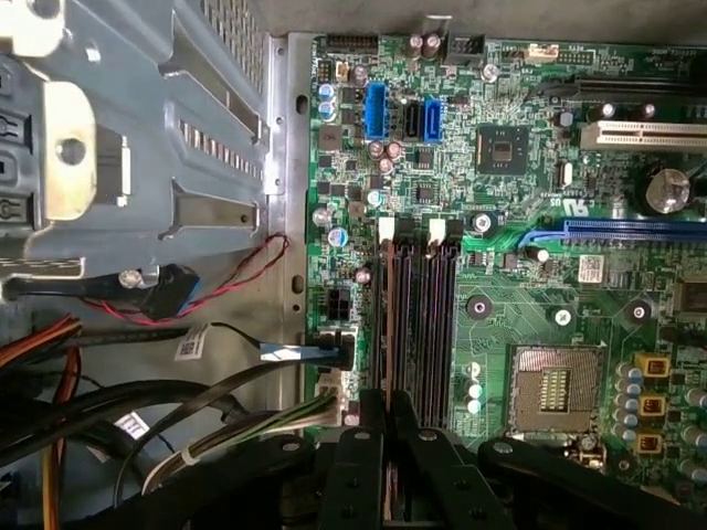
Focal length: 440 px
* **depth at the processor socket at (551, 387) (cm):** 20.5
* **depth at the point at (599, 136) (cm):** 18.0
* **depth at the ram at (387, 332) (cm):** 19.5
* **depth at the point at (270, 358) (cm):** 18.7
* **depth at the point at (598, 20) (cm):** 17.6
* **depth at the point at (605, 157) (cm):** 19.6
